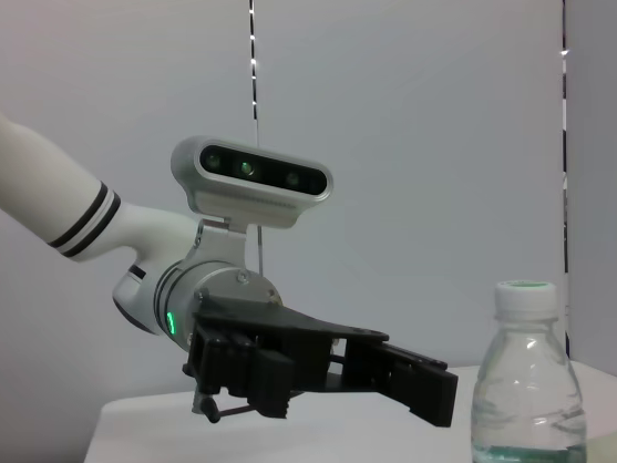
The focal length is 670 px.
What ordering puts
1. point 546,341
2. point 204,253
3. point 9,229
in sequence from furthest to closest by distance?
point 9,229 → point 204,253 → point 546,341

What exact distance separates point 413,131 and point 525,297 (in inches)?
21.07

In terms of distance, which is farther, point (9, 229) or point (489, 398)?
point (9, 229)

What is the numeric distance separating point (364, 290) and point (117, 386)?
0.323 metres

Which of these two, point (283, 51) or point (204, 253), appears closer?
point (204, 253)

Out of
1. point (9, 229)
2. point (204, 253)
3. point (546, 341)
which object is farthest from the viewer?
point (9, 229)

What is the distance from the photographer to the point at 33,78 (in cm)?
78.7

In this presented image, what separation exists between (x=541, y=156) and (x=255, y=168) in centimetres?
59.4

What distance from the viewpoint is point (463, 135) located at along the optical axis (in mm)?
871

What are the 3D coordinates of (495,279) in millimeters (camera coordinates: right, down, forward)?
(247, 64, 887)

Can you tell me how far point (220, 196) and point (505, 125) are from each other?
57.6 cm

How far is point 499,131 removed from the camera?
2.877 feet

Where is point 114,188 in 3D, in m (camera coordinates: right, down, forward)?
(-0.232, -0.051, 0.807)

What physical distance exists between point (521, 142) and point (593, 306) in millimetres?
229

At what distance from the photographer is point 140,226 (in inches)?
18.70

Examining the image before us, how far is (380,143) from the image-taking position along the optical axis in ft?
2.810

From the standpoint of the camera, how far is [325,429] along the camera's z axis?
66.3 cm

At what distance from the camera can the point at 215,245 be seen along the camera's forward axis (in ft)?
1.437

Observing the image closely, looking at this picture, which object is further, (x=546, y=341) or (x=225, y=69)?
(x=225, y=69)

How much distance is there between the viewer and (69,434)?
2.620ft

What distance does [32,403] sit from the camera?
0.793 metres

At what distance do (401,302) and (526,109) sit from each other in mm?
303

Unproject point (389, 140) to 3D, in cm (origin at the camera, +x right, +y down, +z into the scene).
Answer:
(10.4, -11.7, 85.8)
